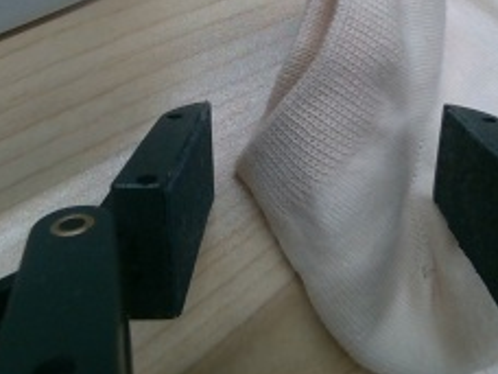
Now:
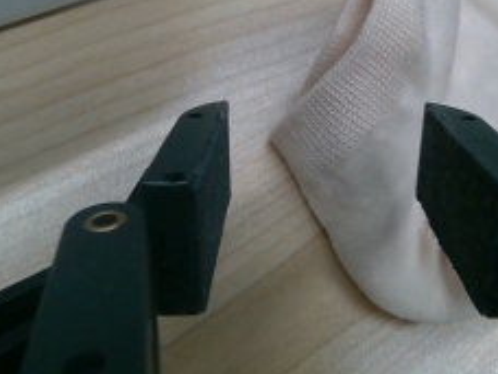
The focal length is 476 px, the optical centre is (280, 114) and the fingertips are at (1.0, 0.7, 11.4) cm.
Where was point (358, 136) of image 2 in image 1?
[327, 168]
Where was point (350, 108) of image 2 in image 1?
[315, 135]
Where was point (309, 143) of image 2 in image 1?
[273, 176]
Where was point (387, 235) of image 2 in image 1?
[367, 282]
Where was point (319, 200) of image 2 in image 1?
[290, 241]
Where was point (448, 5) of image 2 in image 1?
[430, 2]
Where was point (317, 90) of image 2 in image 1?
[277, 116]
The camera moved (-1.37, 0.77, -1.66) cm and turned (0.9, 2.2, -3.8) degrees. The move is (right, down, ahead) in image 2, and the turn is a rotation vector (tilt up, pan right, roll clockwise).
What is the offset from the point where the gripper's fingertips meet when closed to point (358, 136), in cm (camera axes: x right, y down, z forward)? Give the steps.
Same point in image 1: (327, 168)
Lens distortion: small
With the camera's turn undone = (327, 168) rotated by (-0.9, -2.2, 3.8) degrees = (305, 178)
Shift in x = 305 - 358 = -53 px
Pixels from centre = 305 - 280 = 25 px
Depth = (focal length * move right - pixels from centre * move ahead) / shift = (476 * (-1.37) - 25 * (-1.66)) / (-53) = (-652.12 - (-41.5)) / (-53) = -610.62 / (-53) = 11.5 cm
Right of the camera = (x - centre x) * depth / focal length = (358 - 280) * 11.5 / 476 = 1.9 cm
Down from the camera = (y - centre y) * depth / focal length = (136 - 114) * 11.5 / 476 = 0.5 cm
Offset = (right, down, depth) - fingertips = (1.9, 0.5, 11.5) - (1.0, 0.7, 11.4) = (0.9, -0.2, 0.1) cm
Would closing now pinch that exact spot? yes
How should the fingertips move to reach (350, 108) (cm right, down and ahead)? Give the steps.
Same point in image 1: (315, 135)
Lens distortion: small
With the camera's turn undone = (315, 135) rotated by (-0.9, -2.2, 3.8) degrees = (295, 144)
Shift in x = 295 - 350 = -55 px
Pixels from centre = 295 - 280 = 15 px
Depth = (focal length * move right - pixels from centre * move ahead) / shift = (476 * (-1.37) - 15 * (-1.66)) / (-55) = (-652.12 - (-24.9)) / (-55) = -627.22 / (-55) = 11.4 cm
Right of the camera = (x - centre x) * depth / focal length = (350 - 280) * 11.4 / 476 = 1.7 cm
Down from the camera = (y - centre y) * depth / focal length = (108 - 114) * 11.4 / 476 = -0.1 cm
Offset = (right, down, depth) - fingertips = (1.7, -0.1, 11.4) - (1.0, 0.7, 11.4) = (0.7, -0.8, 0.0) cm
Would closing now pinch that exact spot? yes
